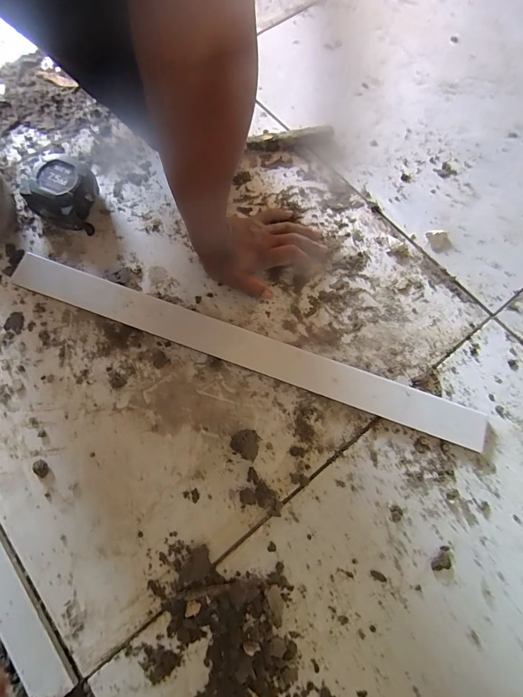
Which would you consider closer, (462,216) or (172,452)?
(172,452)

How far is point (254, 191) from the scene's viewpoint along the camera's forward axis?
51.1 cm

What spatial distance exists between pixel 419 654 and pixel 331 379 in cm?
27.8

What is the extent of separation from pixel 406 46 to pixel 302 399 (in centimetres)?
68.1

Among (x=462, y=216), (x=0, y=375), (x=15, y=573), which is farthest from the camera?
(x=462, y=216)

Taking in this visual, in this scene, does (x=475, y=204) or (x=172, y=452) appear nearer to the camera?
(x=172, y=452)

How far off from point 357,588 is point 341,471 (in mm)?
113

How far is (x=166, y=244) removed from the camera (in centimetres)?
47.2

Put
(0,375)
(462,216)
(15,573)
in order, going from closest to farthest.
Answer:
(15,573), (0,375), (462,216)

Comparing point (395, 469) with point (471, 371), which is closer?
point (395, 469)

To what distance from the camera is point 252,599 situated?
34.0 centimetres

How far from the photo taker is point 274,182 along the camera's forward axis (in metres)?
0.519

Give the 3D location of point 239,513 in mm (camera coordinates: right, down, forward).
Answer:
(-24, 180, 372)

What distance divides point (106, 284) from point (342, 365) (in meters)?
0.315

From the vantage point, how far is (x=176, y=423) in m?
0.396

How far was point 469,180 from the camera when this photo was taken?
0.533 metres

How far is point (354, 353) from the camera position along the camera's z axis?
0.437 metres

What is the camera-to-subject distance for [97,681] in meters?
0.322

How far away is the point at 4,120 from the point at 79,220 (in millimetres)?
262

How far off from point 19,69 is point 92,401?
0.605 m

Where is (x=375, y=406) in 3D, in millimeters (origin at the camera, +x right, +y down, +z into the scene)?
(131, 68, 406)

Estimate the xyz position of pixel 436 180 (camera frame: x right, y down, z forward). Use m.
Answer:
(0.263, -0.254, 0.534)

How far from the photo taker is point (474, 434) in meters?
0.403
